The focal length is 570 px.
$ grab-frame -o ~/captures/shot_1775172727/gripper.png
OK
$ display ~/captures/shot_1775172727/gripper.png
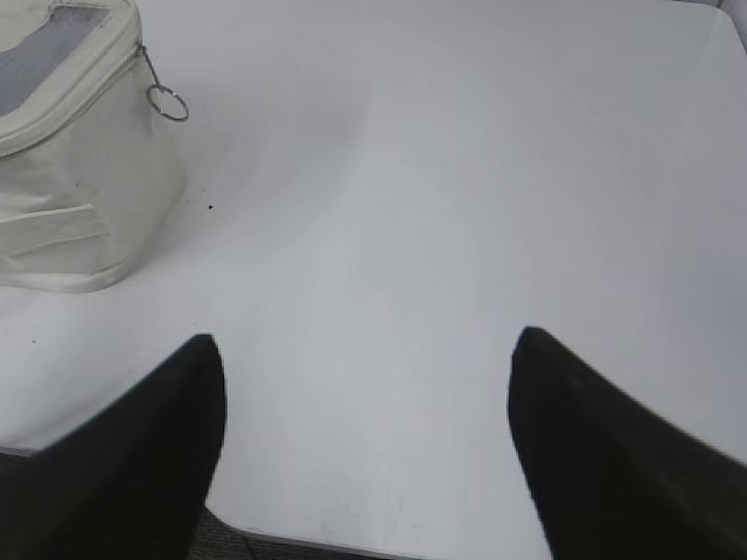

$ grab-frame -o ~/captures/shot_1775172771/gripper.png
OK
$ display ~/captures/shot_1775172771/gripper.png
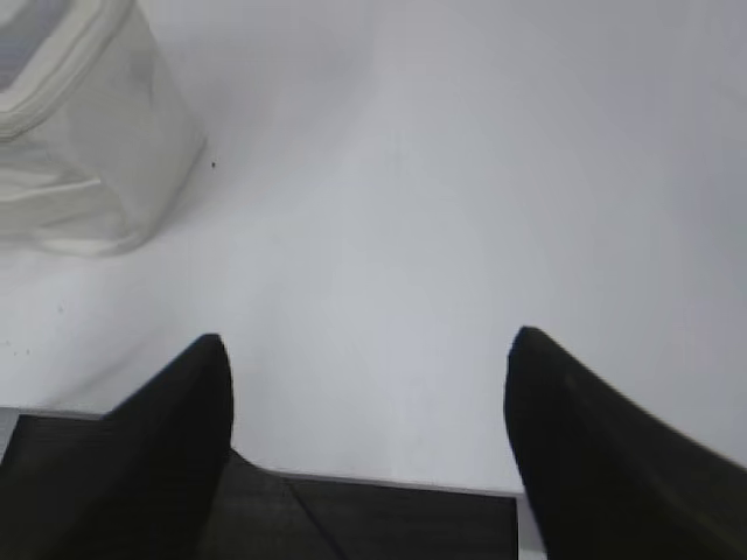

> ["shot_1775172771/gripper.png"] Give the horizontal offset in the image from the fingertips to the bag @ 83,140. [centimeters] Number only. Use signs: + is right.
-15.8
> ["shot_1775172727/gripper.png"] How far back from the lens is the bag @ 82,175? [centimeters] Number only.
32.1
